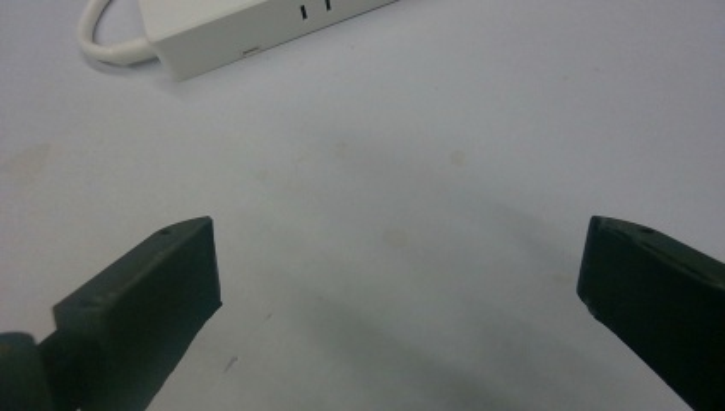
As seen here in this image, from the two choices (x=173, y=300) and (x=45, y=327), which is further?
(x=45, y=327)

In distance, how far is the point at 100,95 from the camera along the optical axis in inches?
7.24

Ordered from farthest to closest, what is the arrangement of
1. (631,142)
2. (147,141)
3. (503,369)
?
(147,141)
(631,142)
(503,369)

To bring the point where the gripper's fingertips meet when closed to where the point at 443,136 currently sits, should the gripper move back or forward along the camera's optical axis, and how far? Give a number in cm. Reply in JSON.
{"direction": "forward", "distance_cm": 4.2}

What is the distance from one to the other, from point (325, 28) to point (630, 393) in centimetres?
19.3

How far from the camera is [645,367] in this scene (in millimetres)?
111

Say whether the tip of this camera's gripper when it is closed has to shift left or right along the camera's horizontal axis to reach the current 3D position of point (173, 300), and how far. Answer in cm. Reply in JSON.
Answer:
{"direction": "left", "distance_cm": 4.6}

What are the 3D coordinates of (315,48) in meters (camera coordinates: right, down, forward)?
(-0.023, -0.078, 0.184)

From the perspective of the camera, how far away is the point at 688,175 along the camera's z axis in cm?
13.7

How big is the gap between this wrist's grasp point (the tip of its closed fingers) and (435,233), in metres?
0.029

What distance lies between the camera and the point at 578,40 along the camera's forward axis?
17.3 centimetres

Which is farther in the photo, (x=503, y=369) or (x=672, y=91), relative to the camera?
(x=672, y=91)

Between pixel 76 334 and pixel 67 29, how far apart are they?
0.233 metres

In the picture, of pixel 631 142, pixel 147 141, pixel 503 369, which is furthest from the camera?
pixel 147 141

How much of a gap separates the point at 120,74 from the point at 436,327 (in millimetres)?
195

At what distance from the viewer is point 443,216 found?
13.8 cm

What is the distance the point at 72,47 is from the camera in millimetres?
203

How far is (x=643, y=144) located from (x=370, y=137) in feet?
0.355

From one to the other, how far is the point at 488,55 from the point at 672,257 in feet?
0.431

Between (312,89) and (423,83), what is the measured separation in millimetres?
51

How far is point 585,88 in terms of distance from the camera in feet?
0.524

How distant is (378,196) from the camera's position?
144 millimetres

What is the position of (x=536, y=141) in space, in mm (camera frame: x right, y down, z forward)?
(71, -26, 150)

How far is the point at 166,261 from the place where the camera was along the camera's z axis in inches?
2.78

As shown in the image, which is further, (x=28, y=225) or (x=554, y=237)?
(x=28, y=225)

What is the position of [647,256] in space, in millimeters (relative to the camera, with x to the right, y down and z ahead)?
(56, 10, 71)

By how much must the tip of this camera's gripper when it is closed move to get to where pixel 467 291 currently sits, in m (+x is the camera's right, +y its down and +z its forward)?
(0.027, 0.021, 0.013)
